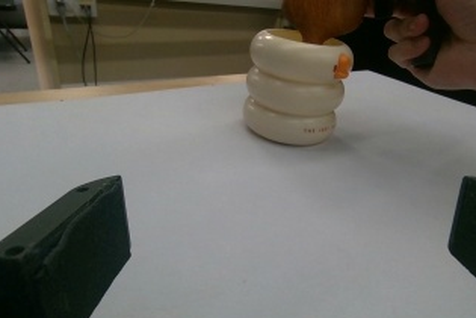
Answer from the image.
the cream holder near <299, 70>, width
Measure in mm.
97

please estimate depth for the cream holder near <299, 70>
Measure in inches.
11.7

